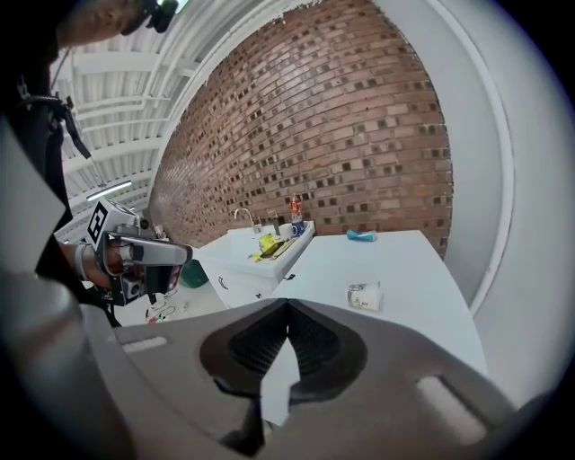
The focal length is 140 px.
Prompt: What's the distance between point <233, 207> and the cup at <365, 295>? Answer in a sentence.
Response: I get 1309 mm.

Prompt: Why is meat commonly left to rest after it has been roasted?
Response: Resting allows the meat to retain more of its juices when it is carved.

Prompt: Check which of point <364, 158> and point <233, 207> is farther from the camera. Answer in a sentence.
Response: Point <233, 207> lies farther out.

Prompt: what is distance of point <268, 349> to the camera
Answer in a sentence.
Response: The depth is 81 mm.

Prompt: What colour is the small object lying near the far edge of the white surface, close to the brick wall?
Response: Blue-teal

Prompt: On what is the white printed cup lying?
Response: The white printed cup is lying on a flat white surface.

Prompt: From the viewpoint of this shot, is the cup at <365, 295> under 700 mm away?
Response: Yes.

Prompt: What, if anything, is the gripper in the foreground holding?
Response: The gripper in the foreground does not appear to be holding anything.

